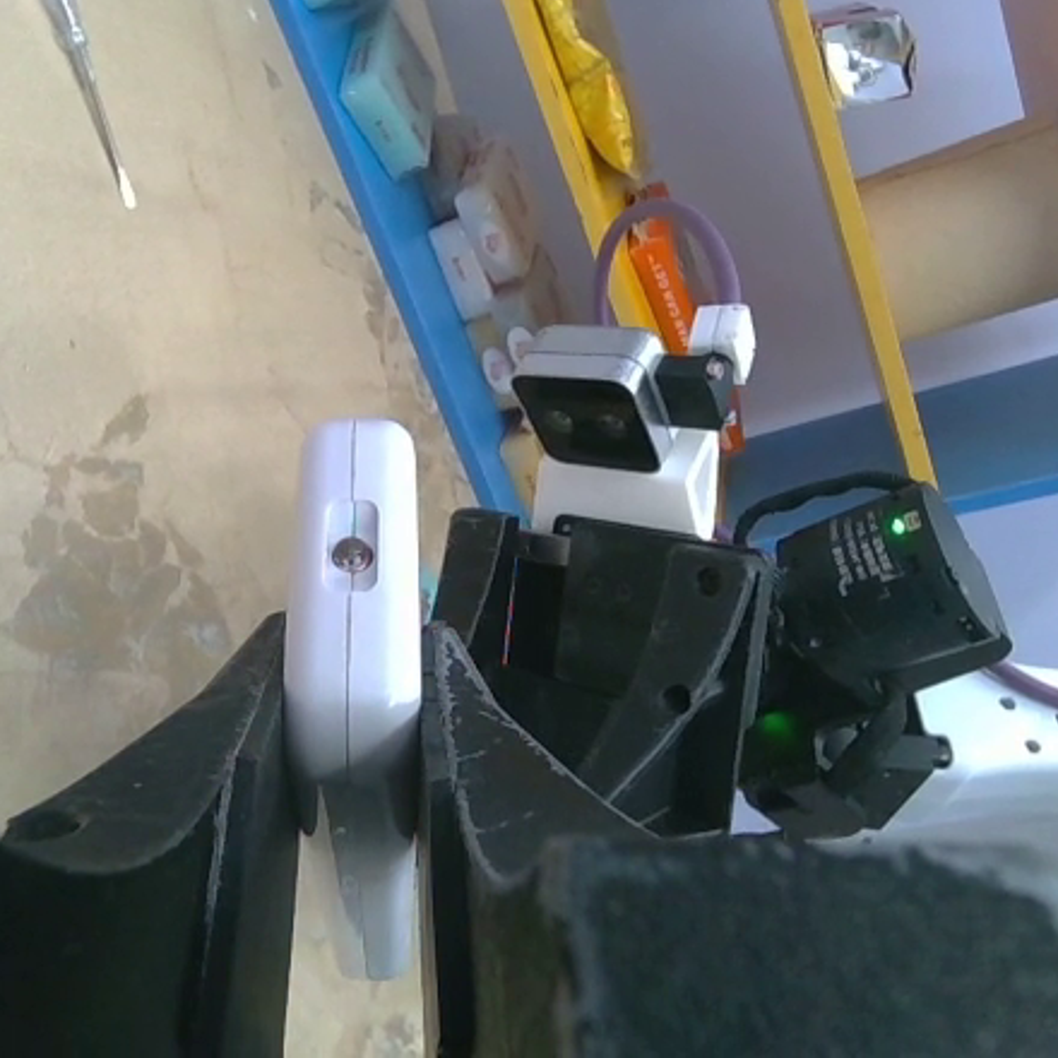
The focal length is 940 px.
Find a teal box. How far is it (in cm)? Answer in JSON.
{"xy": [385, 85], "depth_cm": 58.7}
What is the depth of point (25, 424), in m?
0.315
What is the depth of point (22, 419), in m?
0.315
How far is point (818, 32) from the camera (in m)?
0.506
